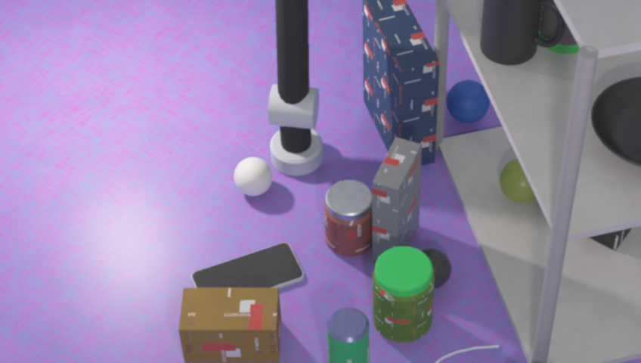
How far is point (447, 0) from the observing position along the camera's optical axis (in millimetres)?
1821

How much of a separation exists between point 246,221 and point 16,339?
1.209 feet

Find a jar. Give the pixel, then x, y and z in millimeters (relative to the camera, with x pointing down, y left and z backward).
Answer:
[403, 294], at (145, -107, -1733)

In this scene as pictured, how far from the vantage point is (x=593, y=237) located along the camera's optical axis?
190.2cm

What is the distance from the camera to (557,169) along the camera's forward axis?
1.612 m

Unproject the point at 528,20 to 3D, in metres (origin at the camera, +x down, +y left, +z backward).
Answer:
(-0.201, -0.260, -1.681)

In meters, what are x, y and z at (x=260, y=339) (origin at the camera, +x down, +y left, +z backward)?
(0.207, 0.079, -1.762)

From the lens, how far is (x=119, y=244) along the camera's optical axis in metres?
1.945

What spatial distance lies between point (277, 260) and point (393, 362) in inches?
9.17

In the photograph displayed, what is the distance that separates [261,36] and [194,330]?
0.650m

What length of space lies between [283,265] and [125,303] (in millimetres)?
227

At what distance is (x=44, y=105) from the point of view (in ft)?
7.018

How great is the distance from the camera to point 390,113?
1971 mm

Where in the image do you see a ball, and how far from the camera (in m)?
(253, 176), 1.957 m

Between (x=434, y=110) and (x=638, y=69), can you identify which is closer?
(x=638, y=69)

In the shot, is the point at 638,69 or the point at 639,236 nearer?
the point at 638,69

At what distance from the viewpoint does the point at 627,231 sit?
190.0 cm

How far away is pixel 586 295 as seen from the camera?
1844mm

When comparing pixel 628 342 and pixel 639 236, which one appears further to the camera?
pixel 639 236
